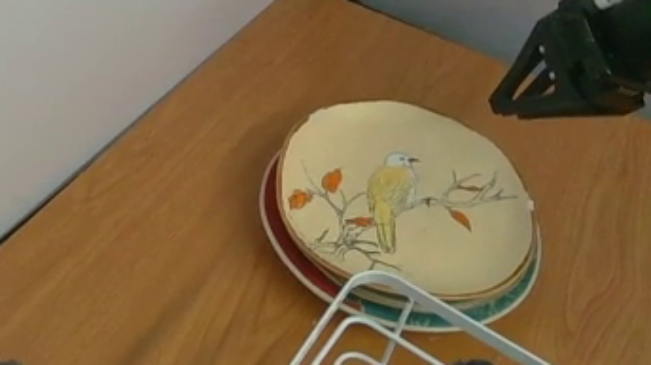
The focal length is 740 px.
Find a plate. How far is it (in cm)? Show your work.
Location: (390, 186)
Edge pixels: (279, 173), (532, 222)
Size in pixels = sqrt((532 - 279)**2 + (222 - 173)**2) = 258 px
Real size ~ 19.1 cm
Distance = focal length * real size / size in pixels = 740 * 19.1 / 258 = 54.8 cm
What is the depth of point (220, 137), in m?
0.655
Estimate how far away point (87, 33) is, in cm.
54.5
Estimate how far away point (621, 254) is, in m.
0.592
